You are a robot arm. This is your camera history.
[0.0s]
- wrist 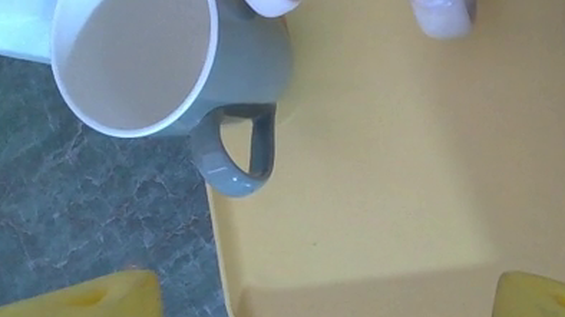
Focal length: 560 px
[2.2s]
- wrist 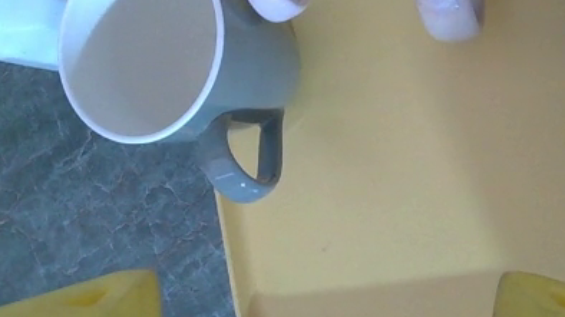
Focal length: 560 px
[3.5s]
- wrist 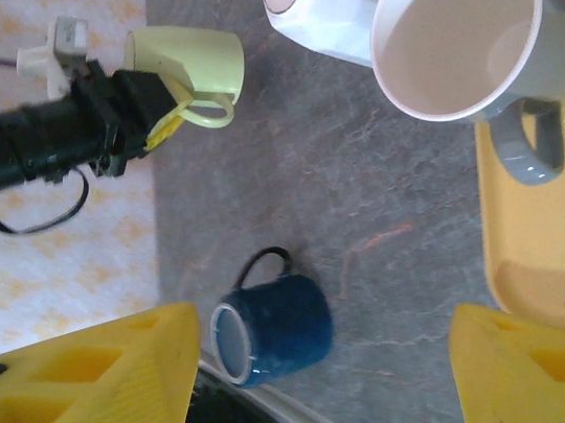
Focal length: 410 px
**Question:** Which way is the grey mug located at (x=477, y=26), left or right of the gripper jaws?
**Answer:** Right

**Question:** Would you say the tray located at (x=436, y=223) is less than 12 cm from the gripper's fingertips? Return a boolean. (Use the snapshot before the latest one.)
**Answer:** False

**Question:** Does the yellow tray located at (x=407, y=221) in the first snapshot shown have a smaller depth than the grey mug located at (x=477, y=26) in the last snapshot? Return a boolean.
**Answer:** False

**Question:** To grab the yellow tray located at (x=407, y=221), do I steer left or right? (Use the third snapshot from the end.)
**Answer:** Right

